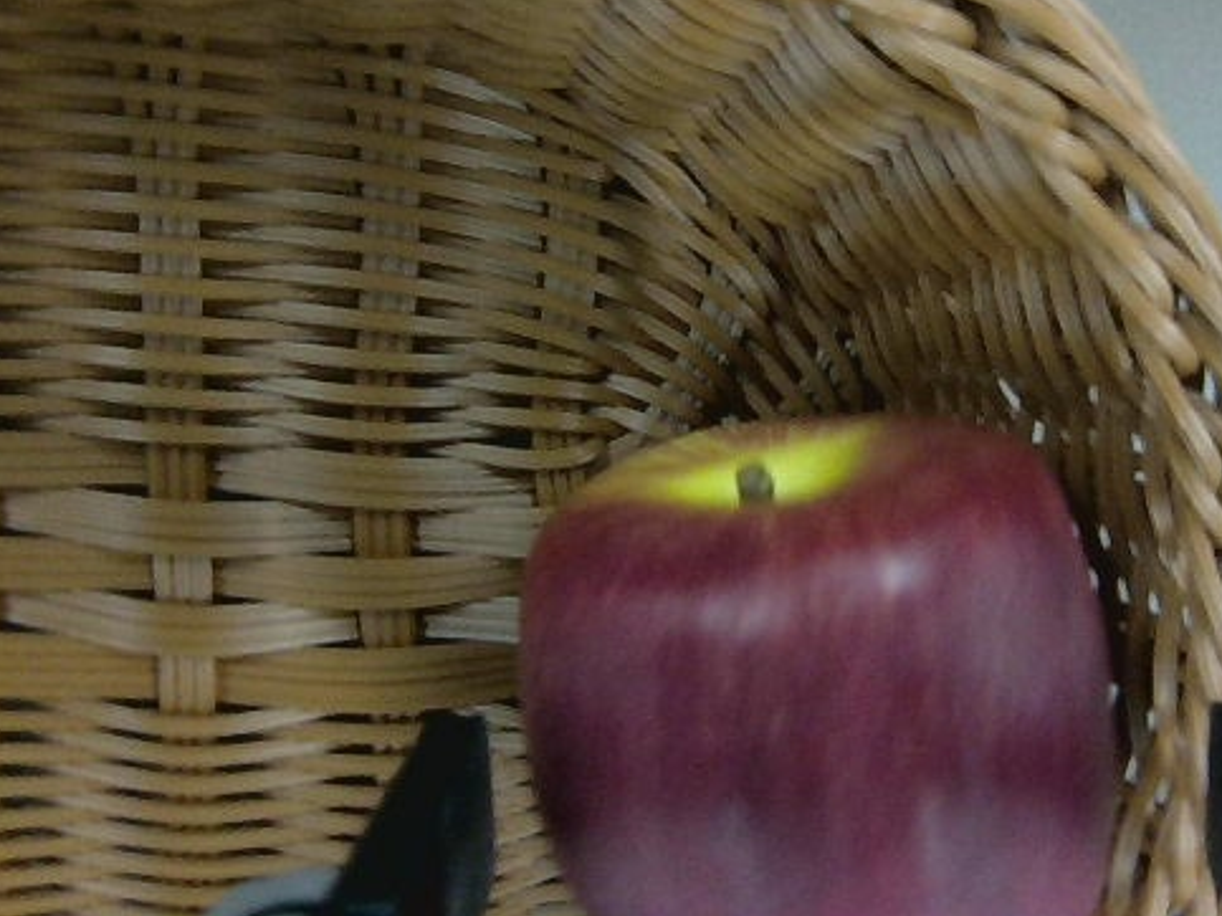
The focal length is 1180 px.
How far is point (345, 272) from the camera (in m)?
0.18
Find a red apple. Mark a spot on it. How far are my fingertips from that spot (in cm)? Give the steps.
Where the fingertips would meet: pixel (841, 738), depth ≈ 16.0 cm
Red apple: pixel (818, 646), depth ≈ 13.6 cm
Ahead = object depth − fingertip depth = 13.6 − 16.0 = -2.4 cm
Right of the fingertips ≈ -0.5 cm
Down from the fingertips ≈ -1.9 cm
Total distance = √(ahead² + right² + down²) = √((-2.4)² + (-0.5)² + (-1.9)²) = 3.1 cm
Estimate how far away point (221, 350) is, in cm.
17.8
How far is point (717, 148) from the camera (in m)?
0.18
